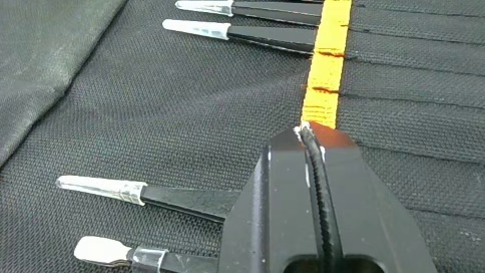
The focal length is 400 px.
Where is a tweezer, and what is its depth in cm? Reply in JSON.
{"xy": [303, 13], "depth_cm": 14.3}
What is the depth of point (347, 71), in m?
0.123
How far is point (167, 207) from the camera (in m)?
0.101
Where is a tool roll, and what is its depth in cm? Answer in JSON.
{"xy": [67, 80], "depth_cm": 13.5}
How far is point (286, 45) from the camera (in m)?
0.134
